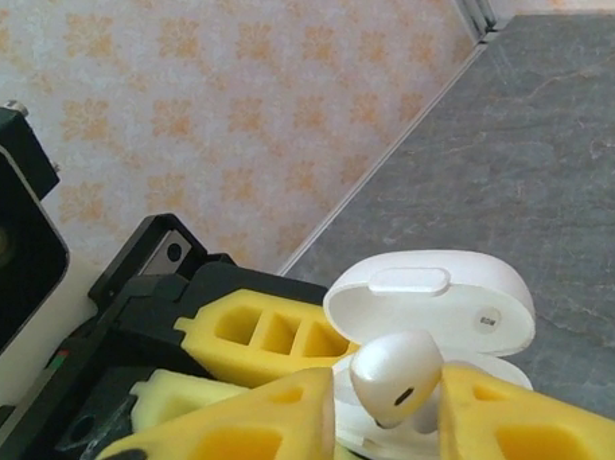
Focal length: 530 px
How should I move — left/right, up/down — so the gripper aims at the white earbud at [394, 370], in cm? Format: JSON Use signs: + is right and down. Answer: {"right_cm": 0.1, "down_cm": -0.3}
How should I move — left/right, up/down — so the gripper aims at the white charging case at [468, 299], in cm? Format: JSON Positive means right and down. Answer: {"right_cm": 1.6, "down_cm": -1.0}
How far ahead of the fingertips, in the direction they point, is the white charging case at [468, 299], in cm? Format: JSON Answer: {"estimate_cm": 1.4}
